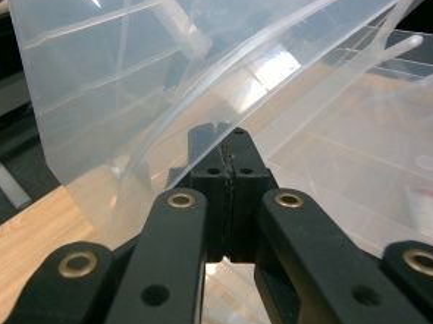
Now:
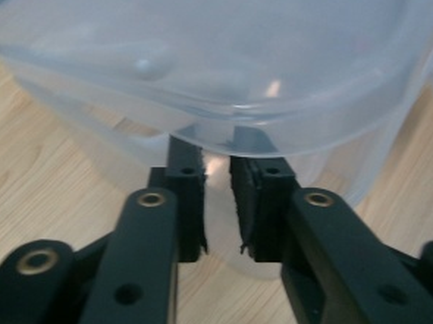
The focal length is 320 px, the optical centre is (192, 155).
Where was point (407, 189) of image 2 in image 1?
out of view
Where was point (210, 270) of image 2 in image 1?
out of view
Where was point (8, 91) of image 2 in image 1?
hidden
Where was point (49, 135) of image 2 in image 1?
out of view
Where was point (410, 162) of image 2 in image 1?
out of view
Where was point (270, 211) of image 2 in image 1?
on the gripper
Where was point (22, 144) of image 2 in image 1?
out of view
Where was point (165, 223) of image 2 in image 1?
on the gripper
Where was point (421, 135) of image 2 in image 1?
out of view
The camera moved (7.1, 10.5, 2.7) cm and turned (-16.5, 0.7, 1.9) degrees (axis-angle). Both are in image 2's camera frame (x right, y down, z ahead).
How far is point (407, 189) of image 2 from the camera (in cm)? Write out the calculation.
Match in image 1: out of view, so can't triangulate
Depth by eye ≈ 20.7 cm
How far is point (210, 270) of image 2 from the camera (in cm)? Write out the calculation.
Match in image 1: out of view, so can't triangulate
Depth by eye ≈ 19.5 cm
